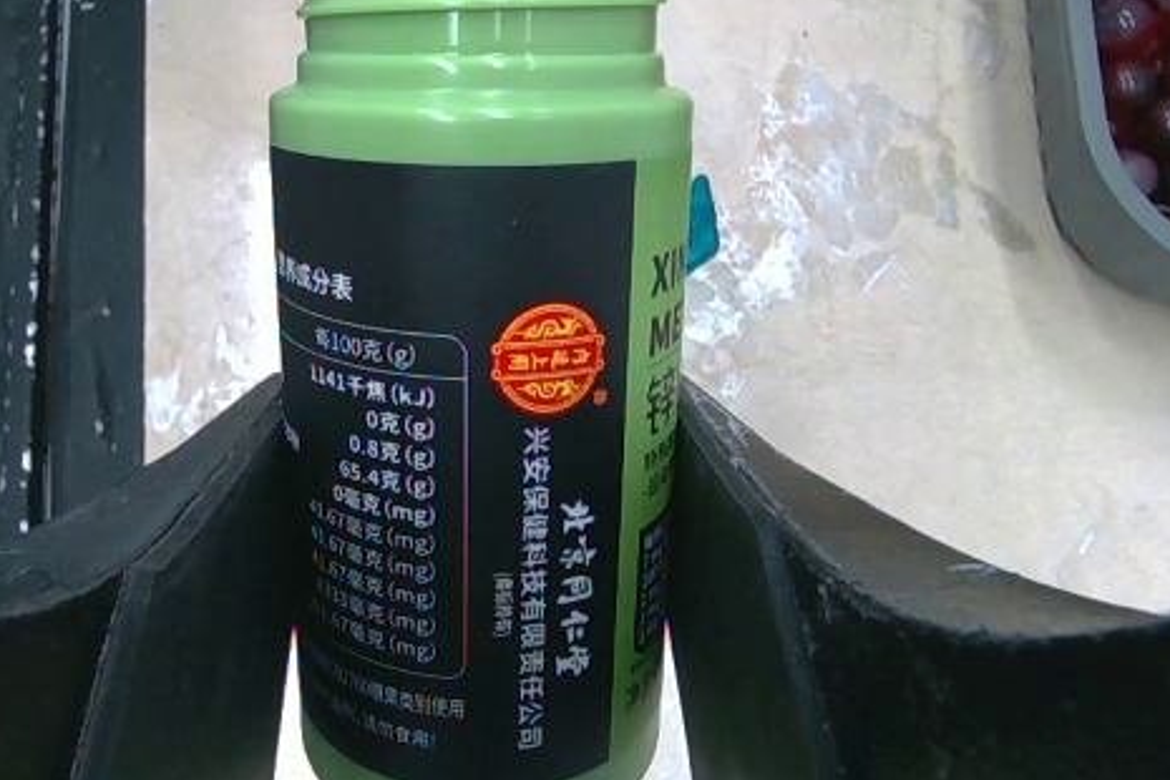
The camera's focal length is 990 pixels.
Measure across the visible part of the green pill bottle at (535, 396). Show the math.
Physical span ~ 4.4 cm
Endpoints: (285, 396), (675, 396)
Apparent span = 675 - 285 = 390 px
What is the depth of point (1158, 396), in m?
0.350
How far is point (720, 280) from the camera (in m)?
0.371
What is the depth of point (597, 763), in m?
0.117
